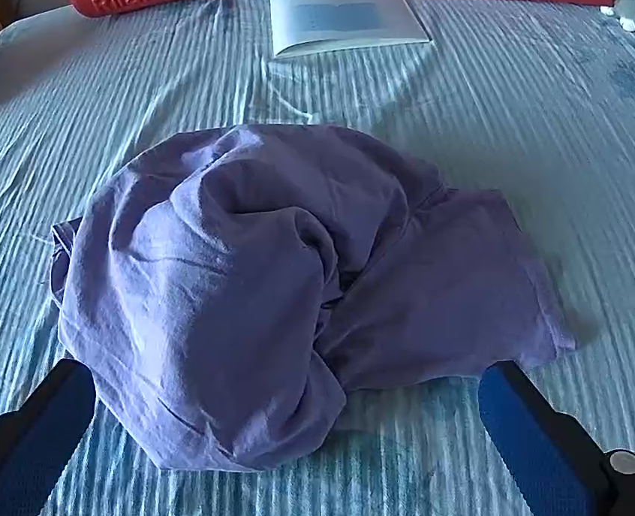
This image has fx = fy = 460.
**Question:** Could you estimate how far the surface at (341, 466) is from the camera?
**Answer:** about 9.4 inches

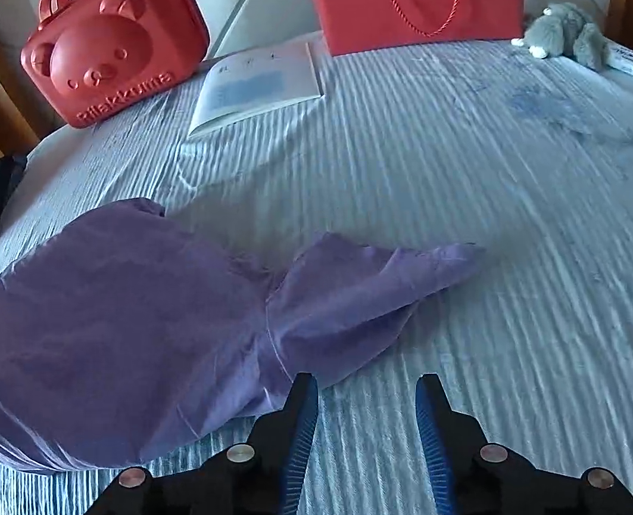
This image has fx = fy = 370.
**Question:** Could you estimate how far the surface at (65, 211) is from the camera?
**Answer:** about 16.8 inches

